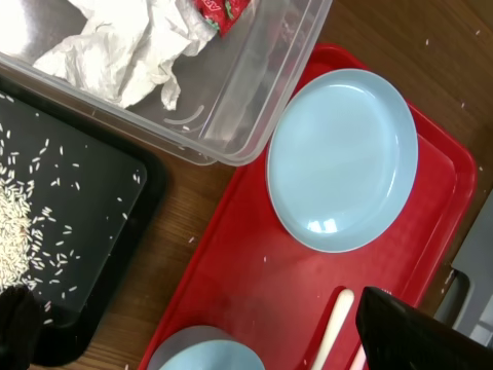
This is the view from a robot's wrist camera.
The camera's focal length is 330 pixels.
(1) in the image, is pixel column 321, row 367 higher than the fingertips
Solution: No.
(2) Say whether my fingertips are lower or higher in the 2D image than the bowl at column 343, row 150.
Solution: The fingertips are lower in the 2D image.
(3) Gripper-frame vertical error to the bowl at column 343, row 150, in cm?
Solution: It's 4.9 centimeters down.
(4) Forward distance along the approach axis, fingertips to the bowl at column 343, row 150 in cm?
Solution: About 26.4 centimeters along the axis.
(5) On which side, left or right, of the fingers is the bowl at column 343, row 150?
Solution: Confirmed: right.
